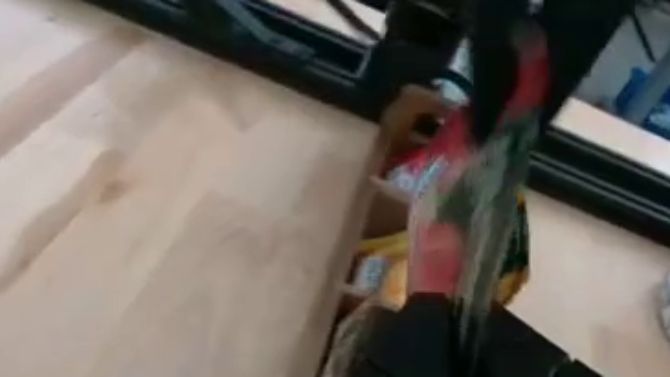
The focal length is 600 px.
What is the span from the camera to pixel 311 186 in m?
0.30

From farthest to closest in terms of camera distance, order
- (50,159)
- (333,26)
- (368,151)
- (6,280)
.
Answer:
1. (333,26)
2. (368,151)
3. (50,159)
4. (6,280)

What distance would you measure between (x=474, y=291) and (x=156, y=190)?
0.683 feet

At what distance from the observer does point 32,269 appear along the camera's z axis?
0.23 meters

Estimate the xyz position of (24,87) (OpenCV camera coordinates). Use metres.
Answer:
(-0.142, -0.046, 0.285)

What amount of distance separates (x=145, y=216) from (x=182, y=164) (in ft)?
0.12

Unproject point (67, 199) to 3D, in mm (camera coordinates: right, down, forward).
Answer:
(-109, 5, 251)

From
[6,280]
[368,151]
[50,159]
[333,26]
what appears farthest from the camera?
[333,26]

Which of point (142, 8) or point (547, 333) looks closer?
point (547, 333)

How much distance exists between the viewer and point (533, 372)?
0.07m

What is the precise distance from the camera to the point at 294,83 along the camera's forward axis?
343 millimetres

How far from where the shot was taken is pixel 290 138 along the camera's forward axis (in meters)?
0.32

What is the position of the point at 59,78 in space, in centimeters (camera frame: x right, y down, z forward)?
(-13.1, -5.2, 29.6)

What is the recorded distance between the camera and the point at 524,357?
0.07 m

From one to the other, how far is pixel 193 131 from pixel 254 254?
77mm

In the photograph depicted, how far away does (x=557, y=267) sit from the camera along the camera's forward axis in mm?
311

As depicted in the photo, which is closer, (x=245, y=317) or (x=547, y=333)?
(x=245, y=317)

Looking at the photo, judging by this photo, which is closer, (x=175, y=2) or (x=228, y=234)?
(x=228, y=234)

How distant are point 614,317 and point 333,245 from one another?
155 mm

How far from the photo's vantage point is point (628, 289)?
315 mm

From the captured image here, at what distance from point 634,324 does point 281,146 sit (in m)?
0.21

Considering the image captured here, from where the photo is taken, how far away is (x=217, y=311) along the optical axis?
23.6 centimetres

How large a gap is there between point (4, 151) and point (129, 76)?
0.07m
